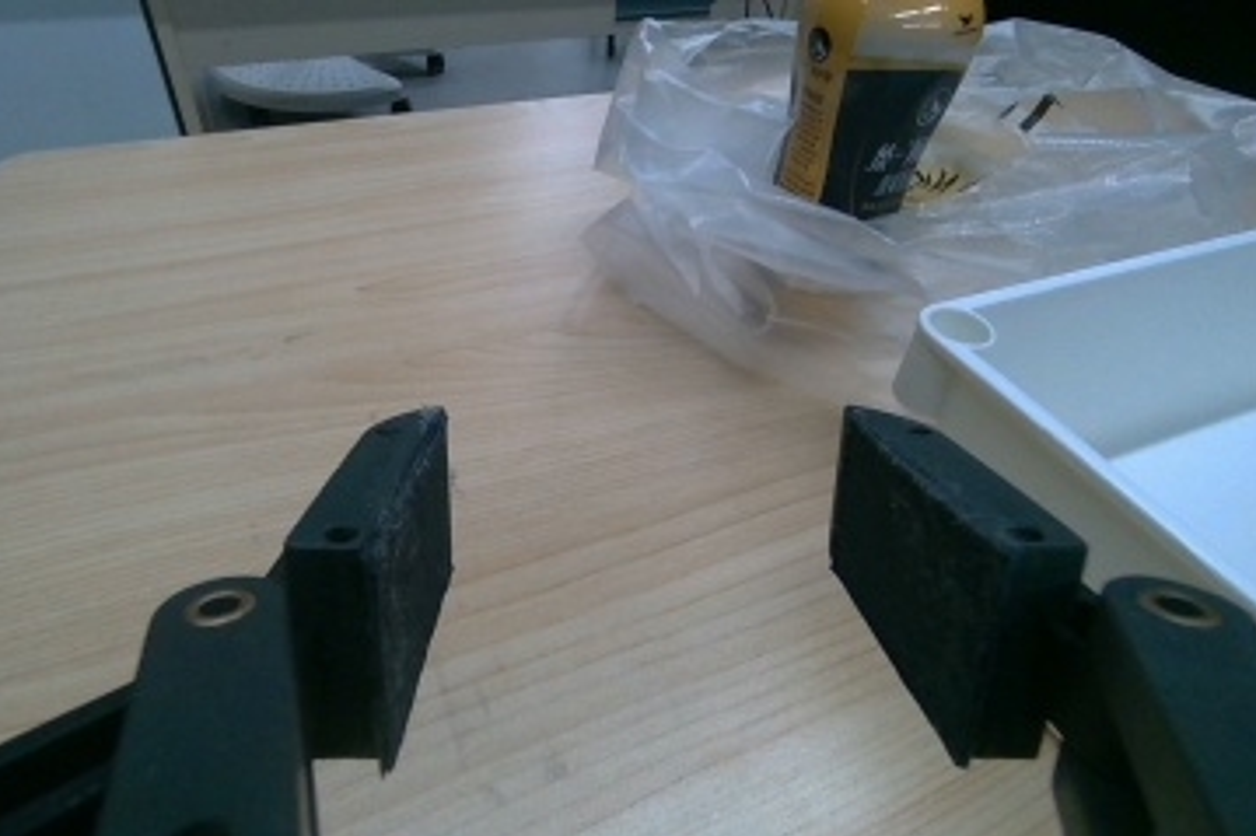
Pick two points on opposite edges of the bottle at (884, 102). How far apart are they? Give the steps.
Real span ≈ 4.9 cm
Endpoints: (797, 90), (942, 111)
Span in pixels = sqrt((942 - 797)^2 + (111 - 90)^2) = 147 px
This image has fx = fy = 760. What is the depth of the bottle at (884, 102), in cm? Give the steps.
Depth = focal length * real span / span in pixels = 760 * 4.9 / 147 = 25.3 cm
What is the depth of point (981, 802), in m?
0.186
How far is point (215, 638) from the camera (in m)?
0.061
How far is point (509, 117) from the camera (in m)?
0.471
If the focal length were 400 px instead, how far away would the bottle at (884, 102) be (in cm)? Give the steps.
Depth = focal length * real span / span in pixels = 400 * 4.9 / 147 = 13.3 cm
